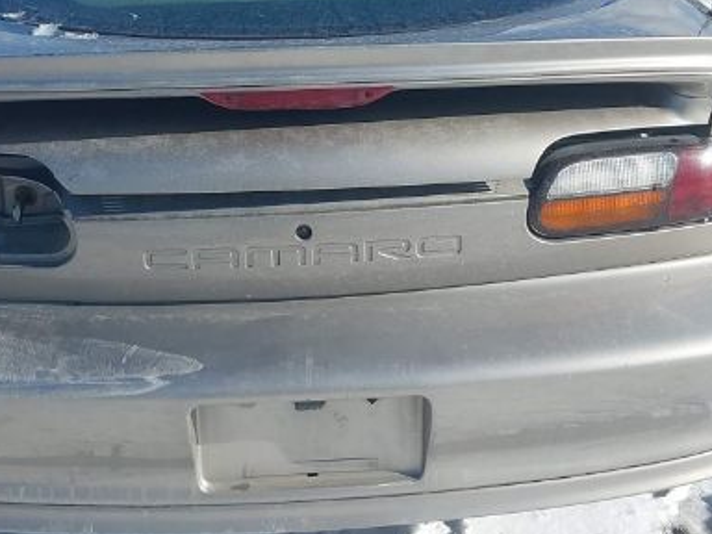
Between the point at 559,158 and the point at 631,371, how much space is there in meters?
0.42

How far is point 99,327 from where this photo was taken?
218 cm

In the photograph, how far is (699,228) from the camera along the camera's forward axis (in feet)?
7.60

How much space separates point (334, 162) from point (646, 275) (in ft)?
2.17

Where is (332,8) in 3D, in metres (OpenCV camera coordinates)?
(-0.05, -0.57, 2.51)

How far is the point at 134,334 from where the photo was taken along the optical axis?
7.11 feet

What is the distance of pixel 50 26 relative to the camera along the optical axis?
2.47m

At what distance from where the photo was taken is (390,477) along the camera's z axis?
2.26m

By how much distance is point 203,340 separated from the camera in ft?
7.07

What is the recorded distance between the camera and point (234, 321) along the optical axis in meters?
2.17

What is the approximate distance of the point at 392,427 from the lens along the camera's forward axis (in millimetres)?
2212

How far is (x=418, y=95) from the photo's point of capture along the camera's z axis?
2.16 m

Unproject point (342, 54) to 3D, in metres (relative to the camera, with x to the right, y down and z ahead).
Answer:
(-0.03, -0.39, 2.13)

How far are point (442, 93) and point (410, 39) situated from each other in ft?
0.69

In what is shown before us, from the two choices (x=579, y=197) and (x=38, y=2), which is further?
(x=38, y=2)

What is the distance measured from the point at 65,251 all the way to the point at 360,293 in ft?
1.82

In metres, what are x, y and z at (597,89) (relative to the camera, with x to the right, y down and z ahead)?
(0.46, -0.34, 2.22)

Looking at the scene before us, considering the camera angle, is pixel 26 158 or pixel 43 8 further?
pixel 43 8

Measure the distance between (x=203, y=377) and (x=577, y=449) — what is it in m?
0.73

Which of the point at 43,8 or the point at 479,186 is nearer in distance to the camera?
the point at 479,186

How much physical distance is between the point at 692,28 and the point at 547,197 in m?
0.58
